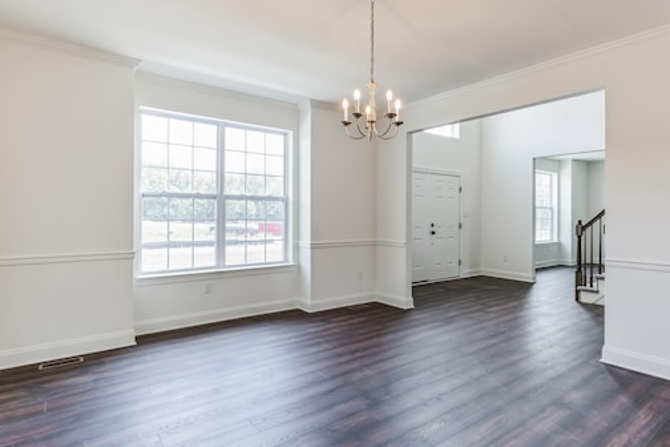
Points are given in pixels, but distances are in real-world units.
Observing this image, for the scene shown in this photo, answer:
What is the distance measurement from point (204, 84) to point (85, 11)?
1575 millimetres

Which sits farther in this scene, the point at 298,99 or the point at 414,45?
the point at 298,99

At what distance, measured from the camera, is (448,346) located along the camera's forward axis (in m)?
3.76

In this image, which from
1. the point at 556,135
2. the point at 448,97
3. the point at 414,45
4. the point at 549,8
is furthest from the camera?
the point at 556,135

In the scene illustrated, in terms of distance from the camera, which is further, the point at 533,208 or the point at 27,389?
the point at 533,208

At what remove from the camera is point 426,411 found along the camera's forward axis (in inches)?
99.5

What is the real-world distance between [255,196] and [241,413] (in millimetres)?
2996

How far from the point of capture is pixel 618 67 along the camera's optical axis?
124 inches

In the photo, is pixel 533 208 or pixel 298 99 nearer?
pixel 298 99

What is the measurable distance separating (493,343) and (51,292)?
408 cm

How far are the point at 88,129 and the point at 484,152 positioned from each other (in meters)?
7.08

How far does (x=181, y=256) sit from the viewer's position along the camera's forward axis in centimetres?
460

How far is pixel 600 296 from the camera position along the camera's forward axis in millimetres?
5332

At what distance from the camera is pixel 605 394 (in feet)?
8.77

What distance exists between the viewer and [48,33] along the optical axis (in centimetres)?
344

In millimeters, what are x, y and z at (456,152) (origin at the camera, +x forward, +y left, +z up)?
(7852, -2475, 1436)

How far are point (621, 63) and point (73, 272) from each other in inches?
199

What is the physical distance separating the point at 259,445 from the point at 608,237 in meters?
3.16

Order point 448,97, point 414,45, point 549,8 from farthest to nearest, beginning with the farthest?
point 448,97, point 414,45, point 549,8

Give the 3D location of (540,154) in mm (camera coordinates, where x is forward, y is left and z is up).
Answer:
(7230, -3894, 1293)

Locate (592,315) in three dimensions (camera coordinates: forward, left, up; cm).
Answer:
(473, -323, -116)

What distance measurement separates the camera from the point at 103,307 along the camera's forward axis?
3.85 meters

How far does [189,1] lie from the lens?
9.33ft
